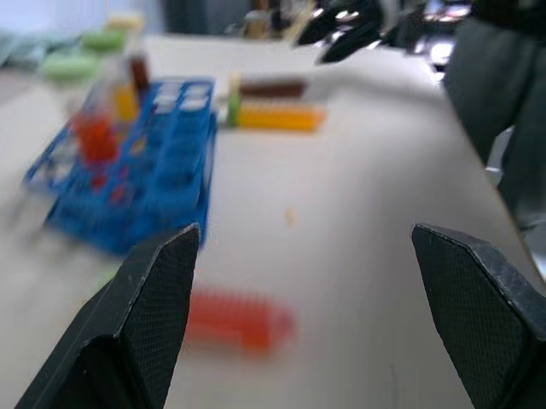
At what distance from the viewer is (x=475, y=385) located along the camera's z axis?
7.0cm

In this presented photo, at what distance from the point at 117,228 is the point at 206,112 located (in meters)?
0.152

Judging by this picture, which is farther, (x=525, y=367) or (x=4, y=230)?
(x=4, y=230)

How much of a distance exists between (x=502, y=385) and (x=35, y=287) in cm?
25.9

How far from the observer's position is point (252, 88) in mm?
449

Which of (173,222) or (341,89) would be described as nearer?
(173,222)

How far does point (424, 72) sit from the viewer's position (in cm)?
62.8

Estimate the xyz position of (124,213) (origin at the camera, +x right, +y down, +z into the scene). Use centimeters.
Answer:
(-9.9, 0.4, 22.1)

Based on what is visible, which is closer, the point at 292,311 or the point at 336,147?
the point at 292,311

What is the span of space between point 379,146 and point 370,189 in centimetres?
8.4

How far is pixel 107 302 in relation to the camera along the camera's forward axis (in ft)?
0.201

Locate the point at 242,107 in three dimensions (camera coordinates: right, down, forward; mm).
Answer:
(-38, -117, 394)

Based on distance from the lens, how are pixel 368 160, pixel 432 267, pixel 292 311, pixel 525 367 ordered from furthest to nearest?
pixel 368 160
pixel 292 311
pixel 432 267
pixel 525 367

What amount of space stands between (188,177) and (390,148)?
227mm

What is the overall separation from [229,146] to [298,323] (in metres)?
0.224

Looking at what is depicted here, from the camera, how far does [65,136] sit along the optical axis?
300 mm

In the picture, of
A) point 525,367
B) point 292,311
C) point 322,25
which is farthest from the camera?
point 322,25

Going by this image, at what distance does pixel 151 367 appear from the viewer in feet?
0.215

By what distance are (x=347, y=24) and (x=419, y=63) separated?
1.070 ft

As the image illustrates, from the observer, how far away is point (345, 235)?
0.860 feet

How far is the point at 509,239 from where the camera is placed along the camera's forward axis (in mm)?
266

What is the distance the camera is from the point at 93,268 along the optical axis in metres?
0.235

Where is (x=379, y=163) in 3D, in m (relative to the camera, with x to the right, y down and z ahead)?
(0.107, -0.046, 0.346)
